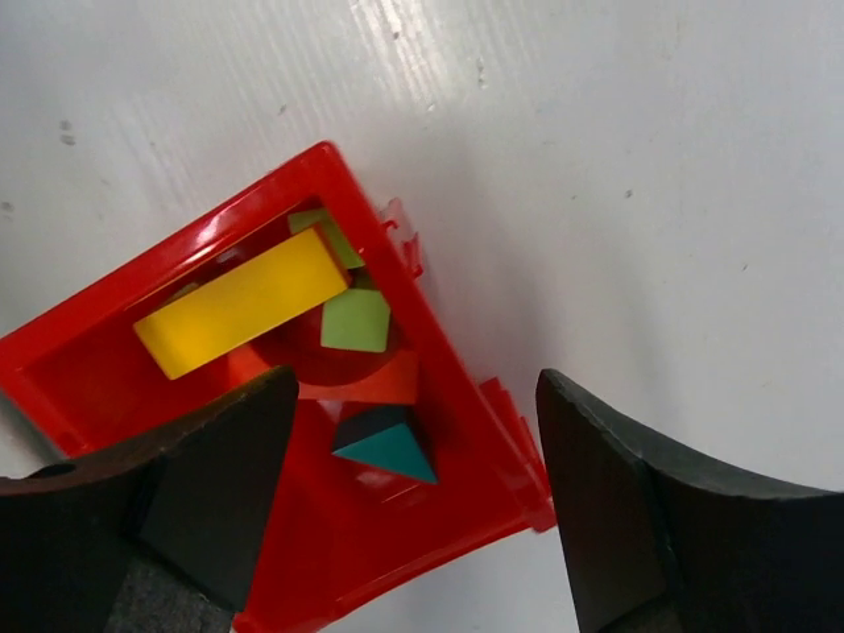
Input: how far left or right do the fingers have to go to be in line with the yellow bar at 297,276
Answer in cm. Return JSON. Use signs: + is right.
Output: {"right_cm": -4.2}
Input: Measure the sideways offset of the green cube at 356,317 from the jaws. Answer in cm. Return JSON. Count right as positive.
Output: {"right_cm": -2.4}
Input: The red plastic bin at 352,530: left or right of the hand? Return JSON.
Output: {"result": "left"}
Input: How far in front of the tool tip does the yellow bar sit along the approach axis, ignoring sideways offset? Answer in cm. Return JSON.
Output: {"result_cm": 4.3}
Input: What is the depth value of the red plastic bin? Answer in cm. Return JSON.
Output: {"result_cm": 25.1}
